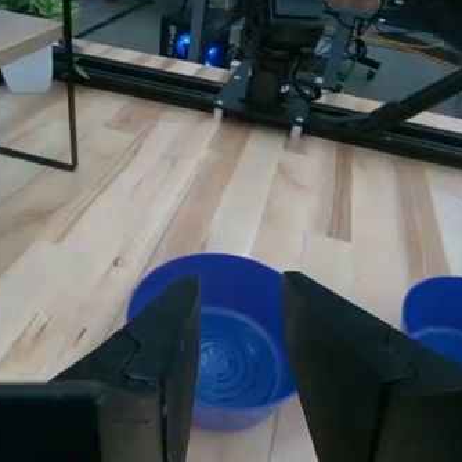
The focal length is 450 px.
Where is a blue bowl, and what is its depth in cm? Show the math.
Pixel: (245, 378)
Endpoints: (198, 255), (221, 429)
Span in the image = sqrt((221 - 198)^2 + (429 - 255)^2) = 176 px
True span ≈ 11.8 cm
Depth = focal length * true span / span in the image = 450 * 11.8 / 176 = 30.2 cm
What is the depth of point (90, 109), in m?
0.614
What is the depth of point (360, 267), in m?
0.412
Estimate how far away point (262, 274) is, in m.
0.327
